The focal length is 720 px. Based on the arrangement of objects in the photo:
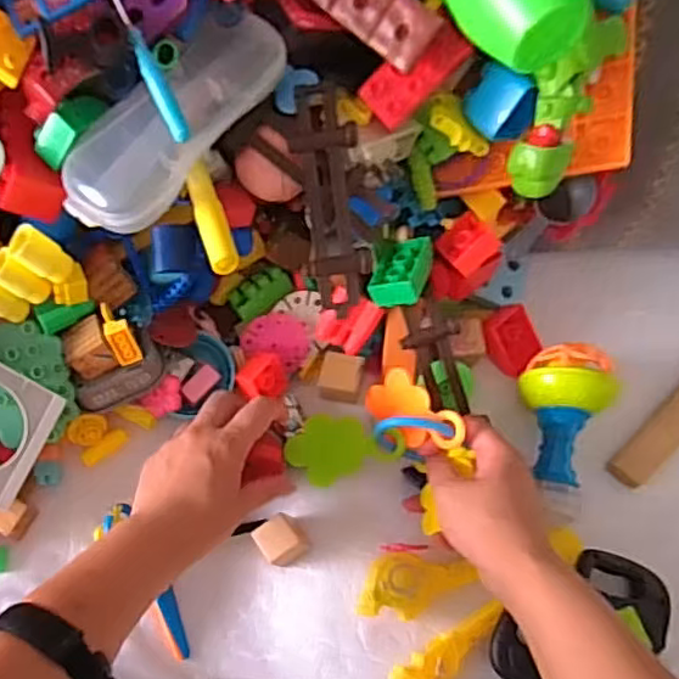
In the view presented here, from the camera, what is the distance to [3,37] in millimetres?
444

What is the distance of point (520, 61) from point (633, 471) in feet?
1.034

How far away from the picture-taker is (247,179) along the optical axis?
0.535m

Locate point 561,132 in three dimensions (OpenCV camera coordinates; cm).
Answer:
(12.6, -11.6, 53.8)

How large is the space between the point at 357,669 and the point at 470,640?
0.084m

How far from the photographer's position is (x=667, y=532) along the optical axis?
61.2cm

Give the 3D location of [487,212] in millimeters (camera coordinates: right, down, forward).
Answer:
(94, -78, 591)

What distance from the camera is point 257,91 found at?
500 mm

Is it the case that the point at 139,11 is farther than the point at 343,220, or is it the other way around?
the point at 343,220

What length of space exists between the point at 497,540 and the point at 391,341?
190 millimetres

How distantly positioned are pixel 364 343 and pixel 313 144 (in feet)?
0.509

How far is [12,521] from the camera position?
477 mm

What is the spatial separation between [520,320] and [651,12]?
0.199 meters

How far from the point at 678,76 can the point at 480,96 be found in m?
0.129

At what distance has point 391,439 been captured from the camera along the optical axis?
56.3cm

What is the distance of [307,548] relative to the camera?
1.817 feet

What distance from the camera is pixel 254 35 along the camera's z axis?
1.627ft

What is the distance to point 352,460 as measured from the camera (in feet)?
1.830

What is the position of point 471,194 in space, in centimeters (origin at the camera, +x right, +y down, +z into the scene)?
(8.3, -9.2, 59.4)
